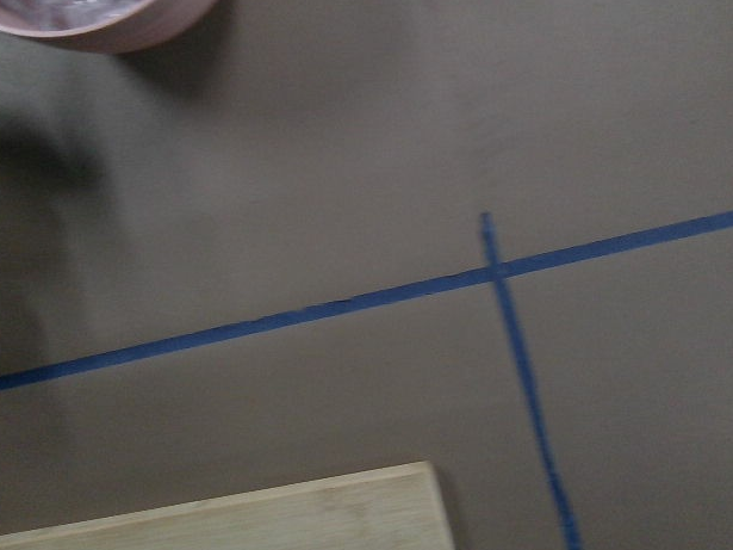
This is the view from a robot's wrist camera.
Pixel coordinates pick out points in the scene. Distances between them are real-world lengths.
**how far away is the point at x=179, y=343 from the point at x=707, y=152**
36.4 cm.

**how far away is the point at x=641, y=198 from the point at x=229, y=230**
26.8 cm.

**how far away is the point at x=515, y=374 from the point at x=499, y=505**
8.5 cm.

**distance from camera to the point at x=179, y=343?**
37.9 cm.

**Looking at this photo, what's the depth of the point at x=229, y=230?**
37.5 cm.

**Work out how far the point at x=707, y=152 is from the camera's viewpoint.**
34.6 cm.

